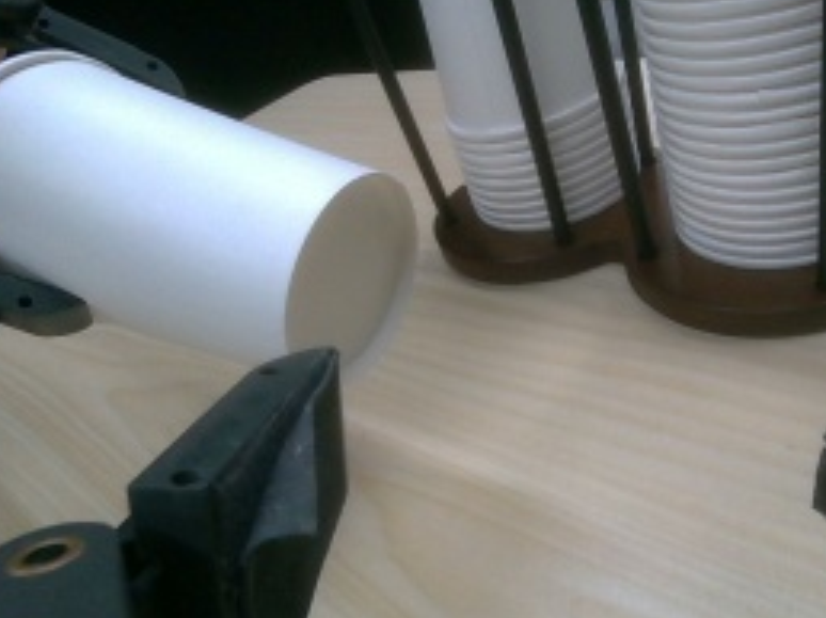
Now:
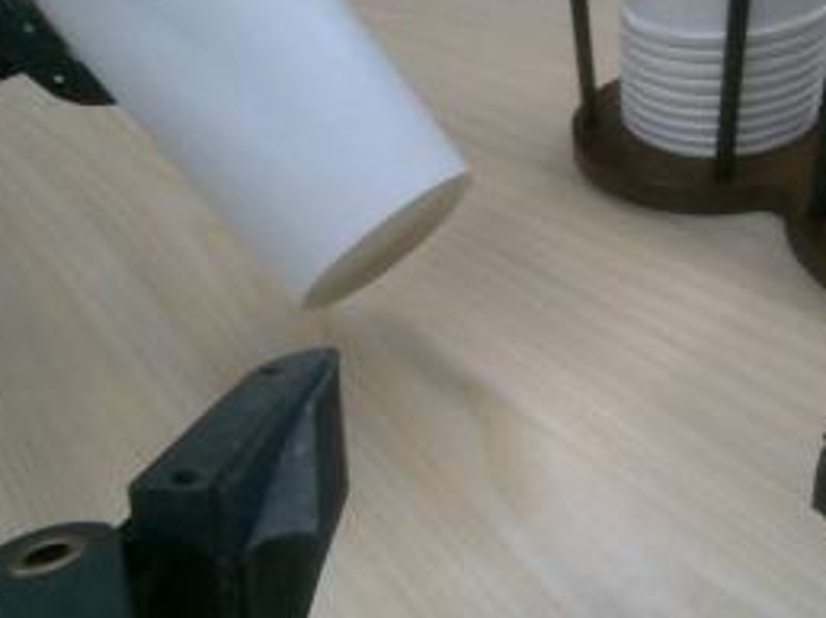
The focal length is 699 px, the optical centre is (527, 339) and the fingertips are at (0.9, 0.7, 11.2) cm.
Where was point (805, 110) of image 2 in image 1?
[620, 171]
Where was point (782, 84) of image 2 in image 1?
[588, 156]
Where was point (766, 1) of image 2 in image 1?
[552, 92]
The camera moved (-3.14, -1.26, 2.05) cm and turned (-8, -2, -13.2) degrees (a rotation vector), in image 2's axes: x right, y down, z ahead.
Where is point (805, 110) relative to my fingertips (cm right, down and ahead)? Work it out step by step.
Same point in image 1: (620, 171)
Lens distortion: small
Corrected for the turn = (620, 171) rotated by (8, 2, 13.2) degrees = (699, 93)
Parallax in x = 699 - 805 = -106 px
Pixels from centre = 699 - 527 = 172 px
Depth = (focal length * move right - pixels from centre * move ahead) / parallax = (699 * (-3.14) - 172 * 2.05) / (-106) = (-2194.86 - 352.6) / (-106) = -2547.46 / (-106) = 24.0 cm
Right of the camera = (x - centre x) * depth / focal length = (805 - 527) * 24.0 / 699 = 9.5 cm
Down from the camera = (y - centre y) * depth / focal length = (110 - 339) * 24.0 / 699 = -7.9 cm
From the fingertips = (right, down, depth) - fingertips = (9.5, -7.9, 24.0) - (0.9, 0.7, 11.2) = (8.6, -8.6, 12.8) cm
Would closing now pinch that exact spot? no
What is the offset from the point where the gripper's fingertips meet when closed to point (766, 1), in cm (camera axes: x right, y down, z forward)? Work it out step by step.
Same point in image 1: (552, 92)
Lens distortion: small
Corrected for the turn = (552, 92) rotated by (8, 2, 13.2) degrees = (650, -8)
Parallax in x = 650 - 766 = -116 px
Pixels from centre = 650 - 527 = 123 px
Depth = (focal length * move right - pixels from centre * move ahead) / parallax = (699 * (-3.14) - 123 * 2.05) / (-116) = (-2194.86 - 252.15) / (-116) = -2447.01 / (-116) = 21.1 cm
Right of the camera = (x - centre x) * depth / focal length = (766 - 527) * 21.1 / 699 = 7.2 cm
Down from the camera = (y - centre y) * depth / focal length = (1 - 339) * 21.1 / 699 = -10.2 cm
From the fingertips = (right, down, depth) - fingertips = (7.2, -10.2, 21.1) - (0.9, 0.7, 11.2) = (6.3, -10.9, 9.9) cm
Would closing now pinch that exact spot? no
